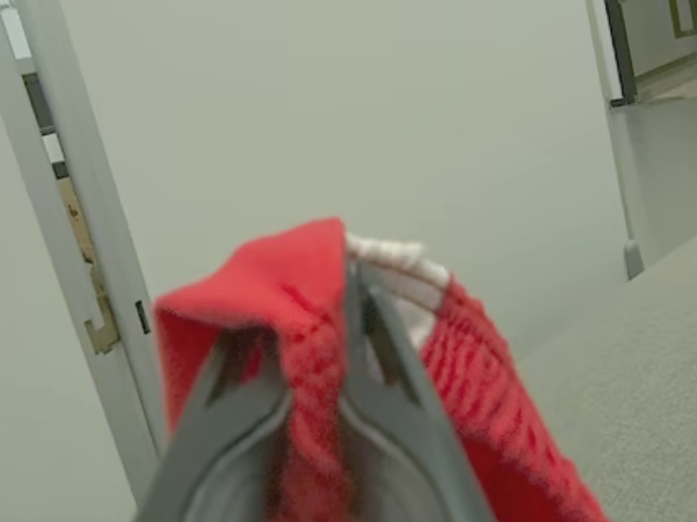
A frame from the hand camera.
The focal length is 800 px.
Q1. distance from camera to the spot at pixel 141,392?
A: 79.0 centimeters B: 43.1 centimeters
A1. A

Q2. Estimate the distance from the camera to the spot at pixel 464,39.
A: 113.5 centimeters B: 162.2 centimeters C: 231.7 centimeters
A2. A

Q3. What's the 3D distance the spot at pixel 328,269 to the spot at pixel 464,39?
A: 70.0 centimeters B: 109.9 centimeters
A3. B

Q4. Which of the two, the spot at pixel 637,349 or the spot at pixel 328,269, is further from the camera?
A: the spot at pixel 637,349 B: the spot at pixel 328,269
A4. A

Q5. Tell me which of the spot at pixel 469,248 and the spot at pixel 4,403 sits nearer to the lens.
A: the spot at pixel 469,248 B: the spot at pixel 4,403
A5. B

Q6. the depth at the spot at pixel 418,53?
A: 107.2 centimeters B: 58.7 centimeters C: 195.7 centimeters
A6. A

